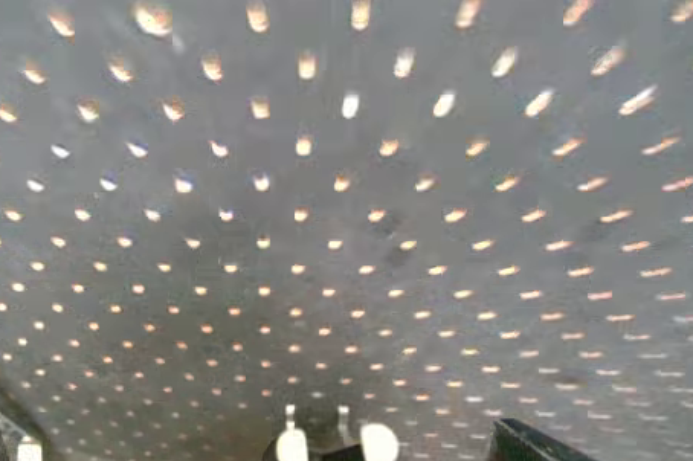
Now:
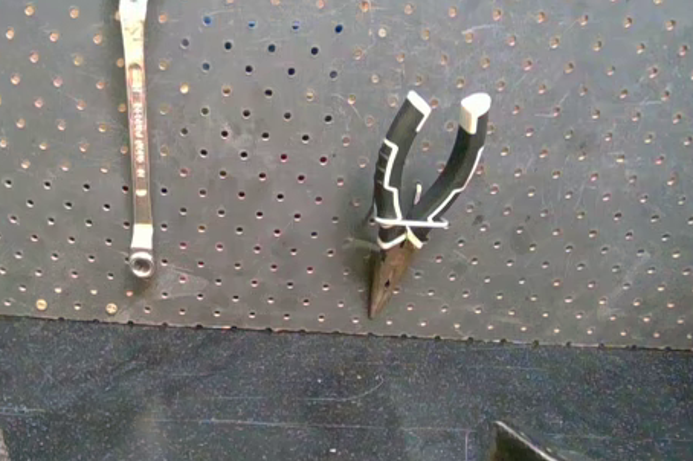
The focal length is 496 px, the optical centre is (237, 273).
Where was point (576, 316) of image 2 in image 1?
out of view
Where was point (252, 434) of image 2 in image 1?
out of view
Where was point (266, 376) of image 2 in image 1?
out of view
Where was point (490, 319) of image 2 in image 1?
out of view
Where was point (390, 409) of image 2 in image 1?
out of view
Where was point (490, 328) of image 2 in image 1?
out of view
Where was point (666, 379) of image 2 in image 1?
out of view
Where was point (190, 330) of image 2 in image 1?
out of view
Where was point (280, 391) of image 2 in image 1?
out of view
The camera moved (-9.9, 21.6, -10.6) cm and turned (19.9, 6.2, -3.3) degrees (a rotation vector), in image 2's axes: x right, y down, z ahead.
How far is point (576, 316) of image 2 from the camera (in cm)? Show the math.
Match in image 1: out of view, so can't triangulate
Estimated depth ≈ 36.8 cm
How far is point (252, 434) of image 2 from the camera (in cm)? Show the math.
Match in image 1: out of view, so can't triangulate
Estimated depth ≈ 28.7 cm
